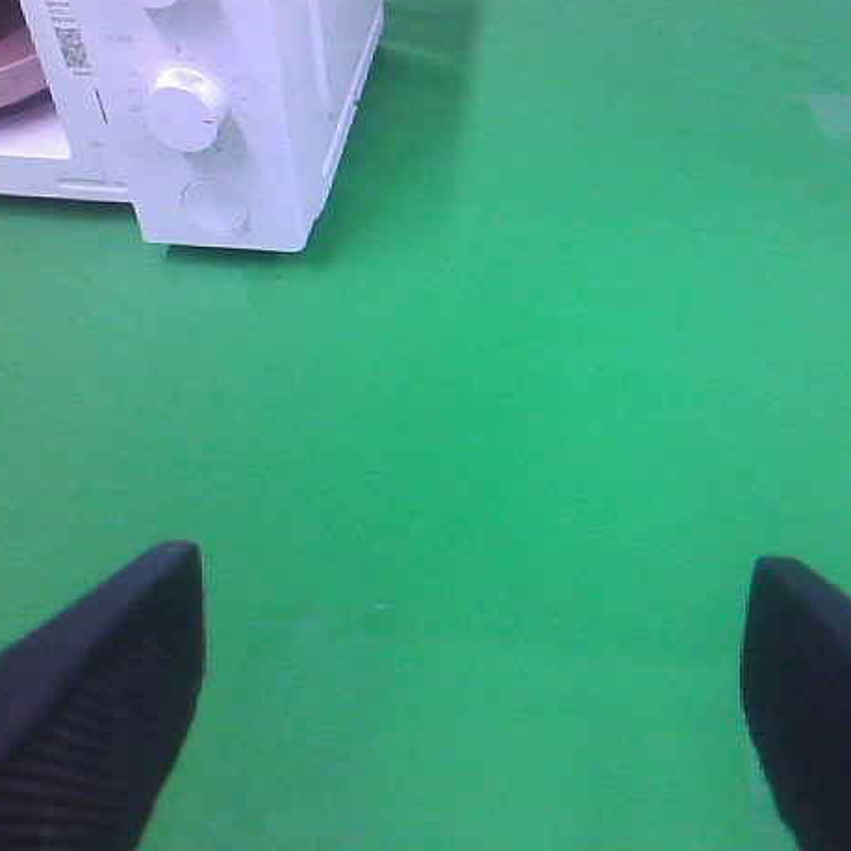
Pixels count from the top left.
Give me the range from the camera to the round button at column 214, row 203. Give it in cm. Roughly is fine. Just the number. 49
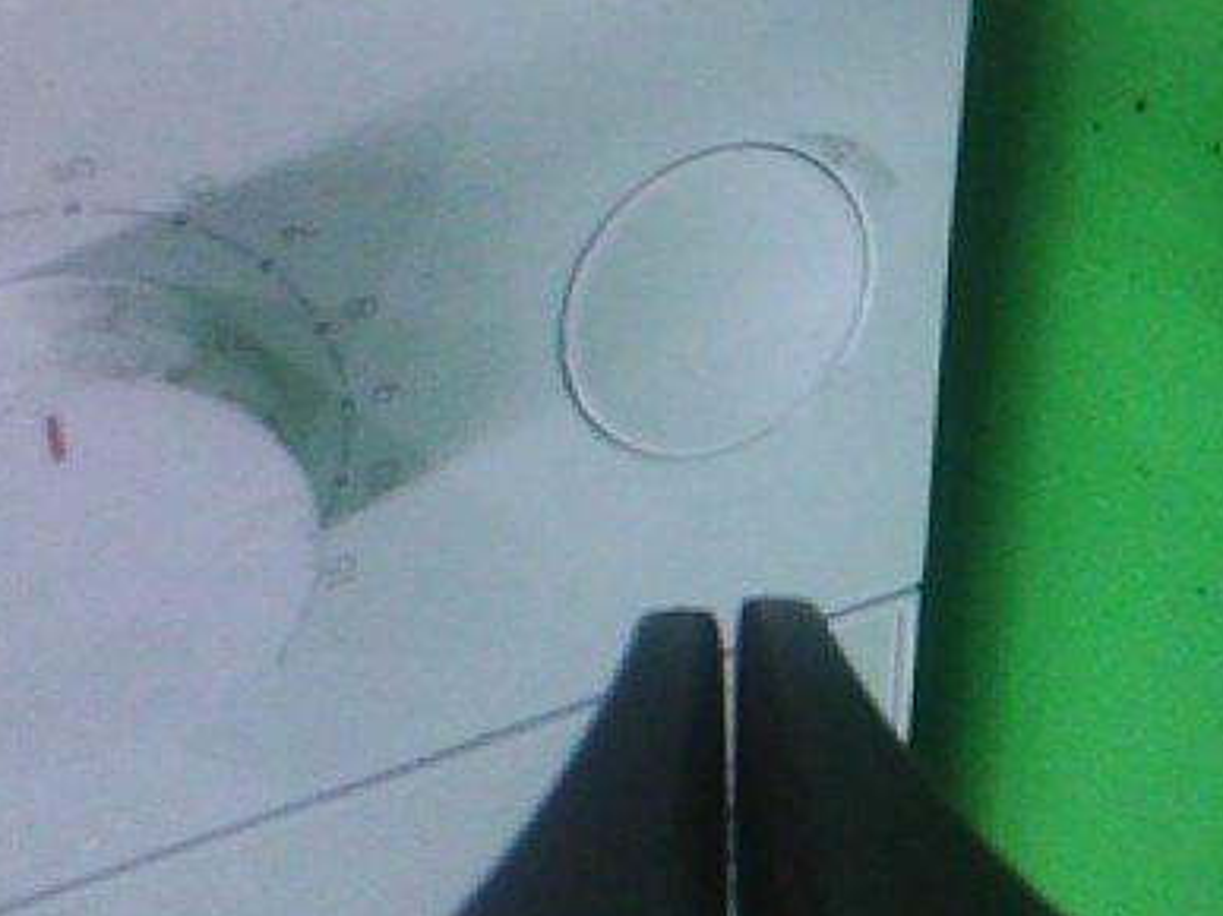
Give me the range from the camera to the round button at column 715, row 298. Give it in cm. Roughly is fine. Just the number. 15
